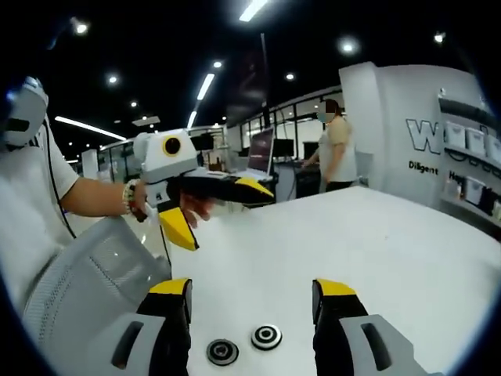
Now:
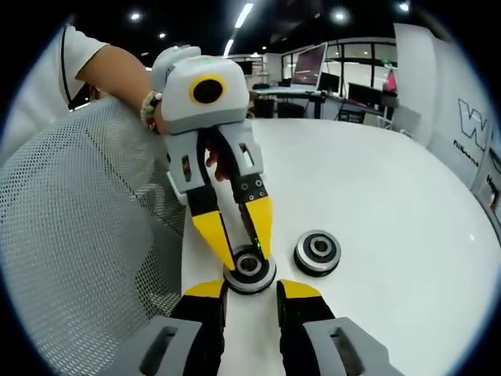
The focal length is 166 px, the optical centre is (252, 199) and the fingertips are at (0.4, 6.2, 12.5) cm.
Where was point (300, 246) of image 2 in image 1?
[253, 334]
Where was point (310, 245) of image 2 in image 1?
[259, 334]
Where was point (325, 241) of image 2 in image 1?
[269, 330]
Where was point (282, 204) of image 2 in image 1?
[239, 295]
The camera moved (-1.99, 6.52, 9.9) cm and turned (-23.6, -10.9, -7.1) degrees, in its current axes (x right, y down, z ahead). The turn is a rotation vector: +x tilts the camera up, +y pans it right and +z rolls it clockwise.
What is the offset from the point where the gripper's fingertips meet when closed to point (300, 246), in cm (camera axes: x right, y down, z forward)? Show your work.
In image 1: (253, 334)
Lens distortion: too large to triangulate
Estimated depth ≈ 13.6 cm
Right of the camera ≈ 4.2 cm
Down from the camera ≈ 4.1 cm
From the fingertips = (right, down, depth) - fingertips = (4.2, 4.1, 13.6) - (0.4, 6.2, 12.5) = (3.8, -2.1, 1.1) cm
Between the fingers? no
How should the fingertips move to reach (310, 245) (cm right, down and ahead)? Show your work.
In image 1: (259, 334)
Lens distortion: too large to triangulate
Estimated depth ≈ 13.3 cm
Right of the camera ≈ 5.0 cm
Down from the camera ≈ 4.0 cm
From the fingertips = (right, down, depth) - fingertips = (5.0, 4.0, 13.3) - (0.4, 6.2, 12.5) = (4.6, -2.2, 0.8) cm
Between the fingers? no
